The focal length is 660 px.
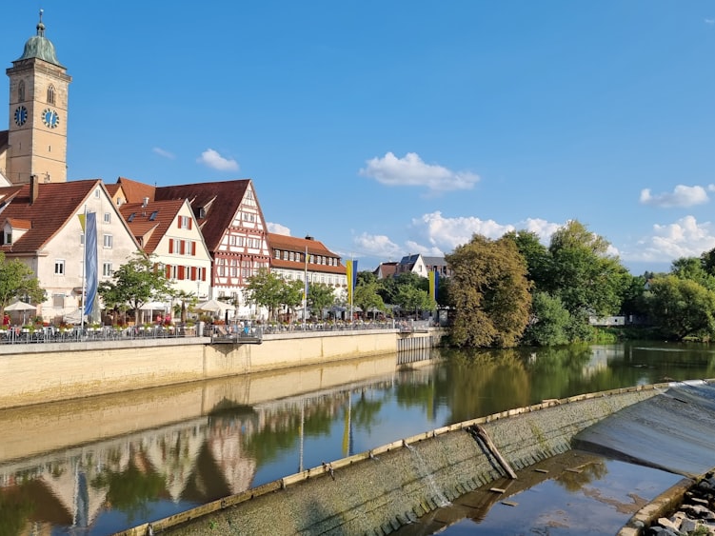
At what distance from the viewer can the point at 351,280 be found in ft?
214

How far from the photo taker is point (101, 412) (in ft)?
97.6

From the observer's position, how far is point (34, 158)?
228ft

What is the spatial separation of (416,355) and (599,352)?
68.7ft

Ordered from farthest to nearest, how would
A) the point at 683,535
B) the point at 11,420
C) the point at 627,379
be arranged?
1. the point at 627,379
2. the point at 11,420
3. the point at 683,535

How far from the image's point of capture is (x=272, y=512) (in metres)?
15.2

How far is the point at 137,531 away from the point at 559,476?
15.9 m

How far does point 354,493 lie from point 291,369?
3076 centimetres

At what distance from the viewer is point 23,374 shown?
94.5 feet

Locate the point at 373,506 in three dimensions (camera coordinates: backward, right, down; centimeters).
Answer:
(-1775, 44, 644)

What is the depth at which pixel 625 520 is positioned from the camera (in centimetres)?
1975

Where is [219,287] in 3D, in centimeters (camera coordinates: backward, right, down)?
(-6028, -1265, 176)

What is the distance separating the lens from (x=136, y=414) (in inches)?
1183

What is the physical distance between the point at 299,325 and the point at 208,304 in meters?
8.88

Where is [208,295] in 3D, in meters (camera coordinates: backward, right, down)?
(-57.96, -13.17, 2.44)

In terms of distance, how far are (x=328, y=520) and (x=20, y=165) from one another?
2624 inches

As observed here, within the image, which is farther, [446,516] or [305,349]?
[305,349]

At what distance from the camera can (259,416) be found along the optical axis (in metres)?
31.4

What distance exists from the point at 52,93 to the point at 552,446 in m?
67.1

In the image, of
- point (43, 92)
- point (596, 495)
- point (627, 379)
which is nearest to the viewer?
point (596, 495)

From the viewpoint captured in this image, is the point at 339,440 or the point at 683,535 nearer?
the point at 683,535

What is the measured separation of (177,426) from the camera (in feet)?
93.2

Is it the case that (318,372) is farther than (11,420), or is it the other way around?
(318,372)
